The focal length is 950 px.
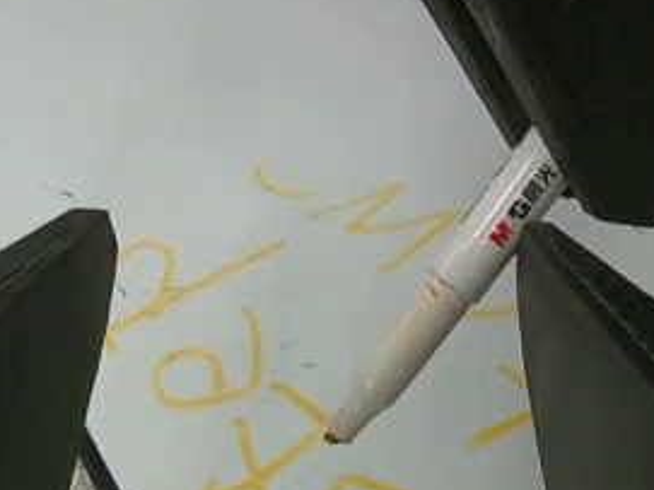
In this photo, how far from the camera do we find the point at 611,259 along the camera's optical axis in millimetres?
338

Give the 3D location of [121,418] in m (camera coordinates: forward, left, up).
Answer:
(0.301, 0.063, -0.053)

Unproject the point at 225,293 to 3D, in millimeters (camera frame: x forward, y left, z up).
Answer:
(331, 35, -16)

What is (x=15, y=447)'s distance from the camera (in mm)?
111

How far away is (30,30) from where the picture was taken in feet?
1.391

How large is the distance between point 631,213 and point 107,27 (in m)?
0.328

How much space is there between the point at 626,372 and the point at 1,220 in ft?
0.991

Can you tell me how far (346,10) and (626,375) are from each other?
0.360 m

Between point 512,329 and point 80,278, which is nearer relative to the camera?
point 80,278

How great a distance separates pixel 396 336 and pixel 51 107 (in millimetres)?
281

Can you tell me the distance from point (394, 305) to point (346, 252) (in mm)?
28

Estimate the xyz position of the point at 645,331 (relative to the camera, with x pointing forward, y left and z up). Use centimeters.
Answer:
(9.9, -3.3, -0.9)

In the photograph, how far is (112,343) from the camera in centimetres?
31.9

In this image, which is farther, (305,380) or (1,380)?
(305,380)

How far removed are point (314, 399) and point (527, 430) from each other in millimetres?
66

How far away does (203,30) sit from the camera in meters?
0.422

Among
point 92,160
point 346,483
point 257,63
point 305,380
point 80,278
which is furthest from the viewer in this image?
point 257,63

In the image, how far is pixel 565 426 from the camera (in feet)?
0.381

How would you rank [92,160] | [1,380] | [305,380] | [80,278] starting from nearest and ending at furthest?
1. [1,380]
2. [80,278]
3. [305,380]
4. [92,160]

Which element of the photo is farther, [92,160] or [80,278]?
[92,160]

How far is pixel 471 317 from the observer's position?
0.323 metres

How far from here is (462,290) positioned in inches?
5.80

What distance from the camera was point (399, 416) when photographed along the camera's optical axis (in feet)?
0.985
